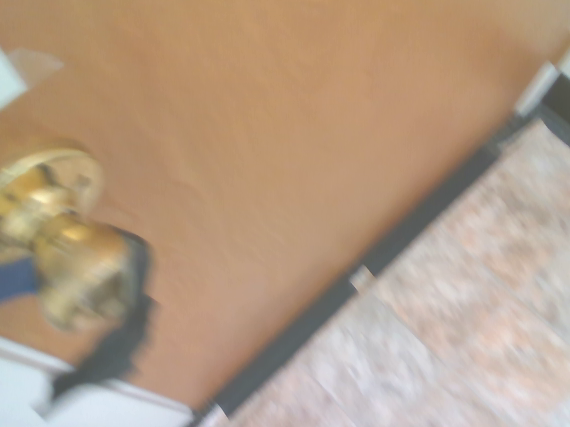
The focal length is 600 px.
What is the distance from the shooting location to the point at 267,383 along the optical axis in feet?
3.677

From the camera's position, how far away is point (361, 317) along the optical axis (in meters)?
1.167

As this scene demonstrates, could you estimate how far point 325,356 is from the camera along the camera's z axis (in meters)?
1.140

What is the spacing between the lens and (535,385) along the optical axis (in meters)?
1.138

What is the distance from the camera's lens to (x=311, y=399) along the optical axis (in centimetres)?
111.2

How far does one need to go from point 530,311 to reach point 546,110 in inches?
17.60

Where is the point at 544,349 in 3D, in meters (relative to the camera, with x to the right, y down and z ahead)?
(0.494, 0.259, 1.162)

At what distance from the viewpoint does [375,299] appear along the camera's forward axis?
1180 millimetres

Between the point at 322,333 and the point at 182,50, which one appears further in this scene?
the point at 322,333

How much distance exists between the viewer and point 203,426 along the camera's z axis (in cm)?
109.2

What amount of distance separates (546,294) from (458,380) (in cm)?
25.2

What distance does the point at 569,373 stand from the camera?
3.768 feet

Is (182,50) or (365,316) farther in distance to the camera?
(365,316)

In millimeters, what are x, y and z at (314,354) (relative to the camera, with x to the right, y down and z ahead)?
(56, 267, 1140)

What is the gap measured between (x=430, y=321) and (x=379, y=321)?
9.8cm

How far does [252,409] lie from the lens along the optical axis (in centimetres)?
110.4

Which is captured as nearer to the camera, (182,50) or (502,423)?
(182,50)

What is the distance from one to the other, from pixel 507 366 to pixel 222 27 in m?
0.974

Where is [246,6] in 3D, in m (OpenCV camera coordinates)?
(-0.025, -0.133, 0.394)

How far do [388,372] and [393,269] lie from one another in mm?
200

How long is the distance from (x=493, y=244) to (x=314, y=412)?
490 mm
